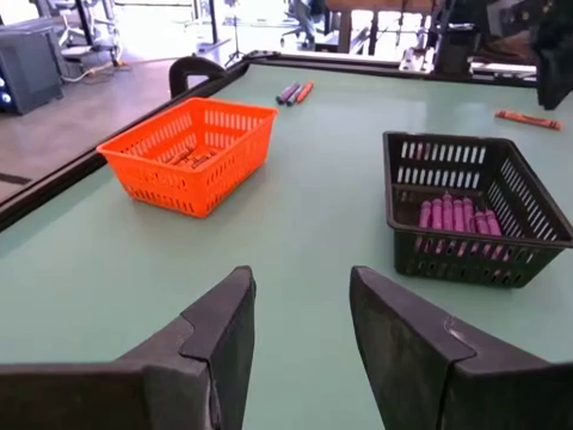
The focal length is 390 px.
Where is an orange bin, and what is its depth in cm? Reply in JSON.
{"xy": [216, 136], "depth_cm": 46.2}
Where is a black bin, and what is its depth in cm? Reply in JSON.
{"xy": [475, 167], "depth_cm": 37.2}
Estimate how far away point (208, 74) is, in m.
0.660
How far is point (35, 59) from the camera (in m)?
2.630
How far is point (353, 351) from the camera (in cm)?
24.6
